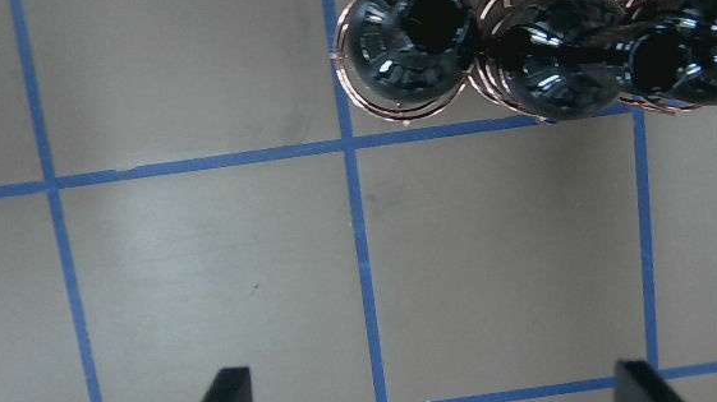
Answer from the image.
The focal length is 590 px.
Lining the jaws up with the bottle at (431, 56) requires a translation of 1.1 centimeters right and 9.3 centimeters up.
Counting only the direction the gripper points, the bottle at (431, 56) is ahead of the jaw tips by 15.3 centimeters.
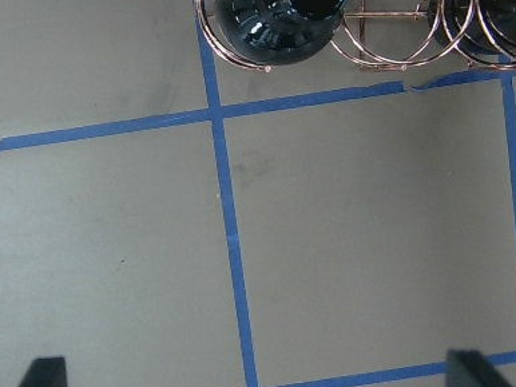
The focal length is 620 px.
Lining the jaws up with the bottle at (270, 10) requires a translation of 2.1 centimeters right and 10.5 centimeters up.
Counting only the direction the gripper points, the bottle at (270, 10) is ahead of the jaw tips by 16.9 centimeters.
